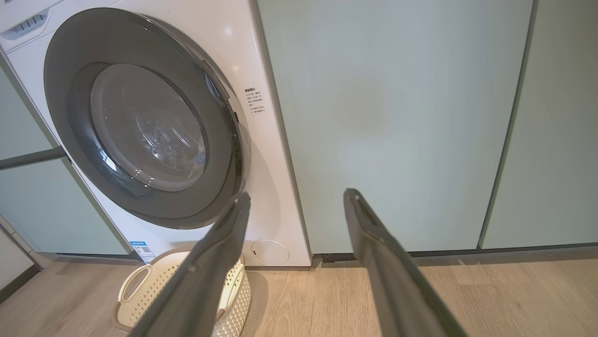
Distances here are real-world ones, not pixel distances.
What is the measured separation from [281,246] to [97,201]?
0.562 m

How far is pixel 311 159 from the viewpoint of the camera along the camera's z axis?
1.551 feet

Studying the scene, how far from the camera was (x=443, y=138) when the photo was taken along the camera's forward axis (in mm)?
418

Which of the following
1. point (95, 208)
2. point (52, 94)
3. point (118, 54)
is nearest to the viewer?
point (118, 54)

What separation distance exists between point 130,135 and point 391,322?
2.146ft

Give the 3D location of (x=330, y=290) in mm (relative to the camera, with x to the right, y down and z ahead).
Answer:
(92, 324, 599)

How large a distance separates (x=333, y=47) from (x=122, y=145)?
0.546 m

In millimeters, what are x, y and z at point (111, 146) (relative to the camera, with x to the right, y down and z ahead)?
(-454, -55, 550)

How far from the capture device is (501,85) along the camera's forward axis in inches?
14.19

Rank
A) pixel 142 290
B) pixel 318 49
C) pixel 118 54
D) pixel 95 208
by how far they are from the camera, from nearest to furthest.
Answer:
pixel 318 49 → pixel 118 54 → pixel 142 290 → pixel 95 208

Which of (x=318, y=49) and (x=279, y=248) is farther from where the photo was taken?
(x=279, y=248)

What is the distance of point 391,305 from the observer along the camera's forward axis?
65 mm

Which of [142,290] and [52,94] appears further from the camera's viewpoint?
[142,290]

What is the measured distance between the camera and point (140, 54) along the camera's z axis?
40.1cm

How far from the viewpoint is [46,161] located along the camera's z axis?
1.967 ft

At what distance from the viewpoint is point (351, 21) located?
34.4 cm

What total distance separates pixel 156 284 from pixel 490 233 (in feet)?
2.797

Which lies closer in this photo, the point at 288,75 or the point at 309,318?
the point at 288,75

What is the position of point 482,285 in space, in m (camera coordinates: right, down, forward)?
(0.462, 0.288, 0.539)

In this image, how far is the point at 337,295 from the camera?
58.6 cm

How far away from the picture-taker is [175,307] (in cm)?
5.5

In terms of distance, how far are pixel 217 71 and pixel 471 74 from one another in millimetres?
433

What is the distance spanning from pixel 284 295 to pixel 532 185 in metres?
0.623
